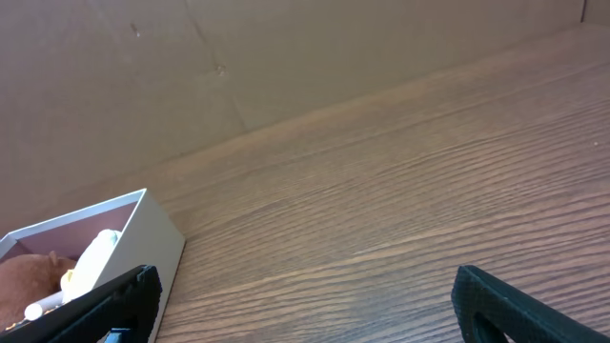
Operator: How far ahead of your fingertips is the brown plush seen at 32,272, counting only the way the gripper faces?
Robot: The approach-axis offset between the TCP and the brown plush seen at 32,272 is 18.0 cm.
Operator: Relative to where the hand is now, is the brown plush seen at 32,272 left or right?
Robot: Compared with the jaws, the brown plush seen at 32,272 is off to the left.
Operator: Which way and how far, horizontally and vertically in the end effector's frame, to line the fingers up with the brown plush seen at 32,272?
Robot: The sideways and vertical offset from the gripper's axis to the brown plush seen at 32,272 is 29.1 cm to the left and 16.5 cm down.
